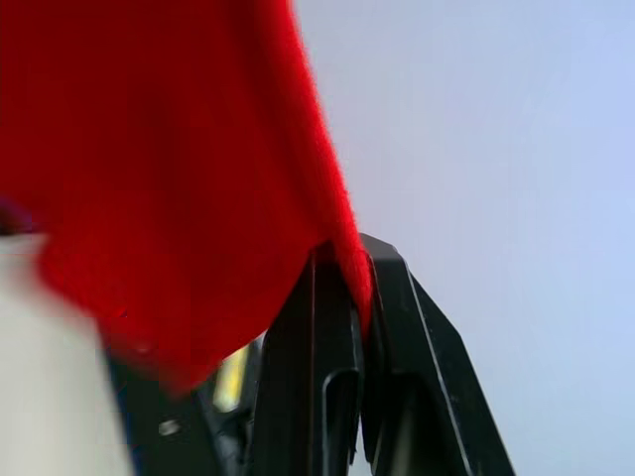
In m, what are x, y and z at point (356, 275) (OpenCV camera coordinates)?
(0.007, 0.007, 0.067)

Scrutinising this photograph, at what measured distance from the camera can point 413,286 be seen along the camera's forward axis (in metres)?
0.069

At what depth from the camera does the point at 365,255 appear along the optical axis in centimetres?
7.1

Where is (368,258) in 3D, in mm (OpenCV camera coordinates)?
(9, 4, 71)

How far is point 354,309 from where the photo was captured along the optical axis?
65mm

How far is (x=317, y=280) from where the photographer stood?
0.225ft

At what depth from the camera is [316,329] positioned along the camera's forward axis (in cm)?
6.1

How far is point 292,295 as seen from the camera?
0.068m

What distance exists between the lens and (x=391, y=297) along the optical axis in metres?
0.065

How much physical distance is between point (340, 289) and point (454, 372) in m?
0.022

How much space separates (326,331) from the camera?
61mm

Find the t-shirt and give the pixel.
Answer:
(150,169)
